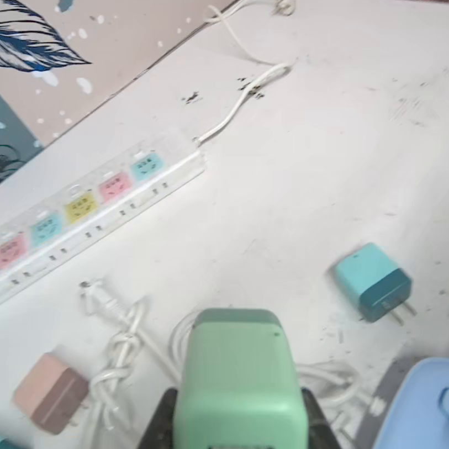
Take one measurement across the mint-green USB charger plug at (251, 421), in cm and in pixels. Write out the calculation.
True size ≈ 2.6 cm
Opposite edges: (173, 420), (308, 422)
Size in the image = √((308 − 173)² + (422 − 420)²) = 135 px
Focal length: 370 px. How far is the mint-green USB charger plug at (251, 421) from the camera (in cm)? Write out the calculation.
Depth = focal length × true size / size in the image = 370 × 2.6 / 135 = 7.1 cm
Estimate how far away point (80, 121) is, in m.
0.647
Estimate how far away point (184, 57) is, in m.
0.651
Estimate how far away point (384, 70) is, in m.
0.492
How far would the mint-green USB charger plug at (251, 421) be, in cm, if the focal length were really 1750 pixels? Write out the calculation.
Depth = focal length × true size / size in the image = 1750 × 2.6 / 135 = 33.7 cm
